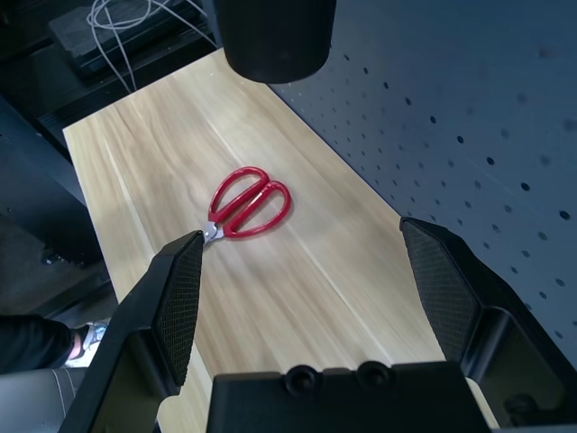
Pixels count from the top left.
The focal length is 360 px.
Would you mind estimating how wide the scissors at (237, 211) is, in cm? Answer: 9.3 centimeters
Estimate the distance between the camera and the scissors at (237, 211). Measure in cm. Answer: 40.2 centimeters
